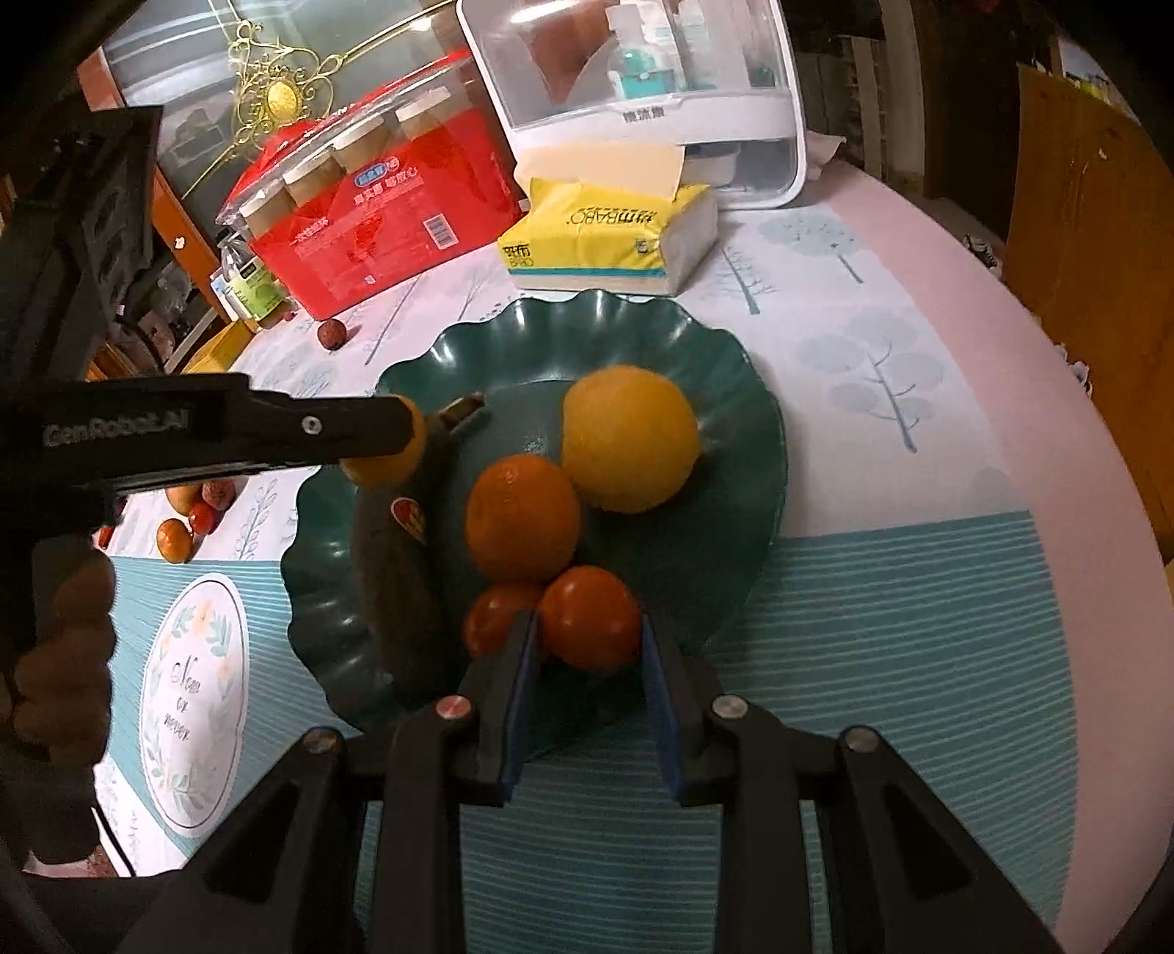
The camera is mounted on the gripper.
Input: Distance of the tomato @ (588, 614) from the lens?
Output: 11.3 cm.
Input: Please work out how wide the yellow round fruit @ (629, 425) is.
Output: 4.7 cm.
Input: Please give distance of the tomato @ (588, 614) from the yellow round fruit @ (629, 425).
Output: 6.4 cm.
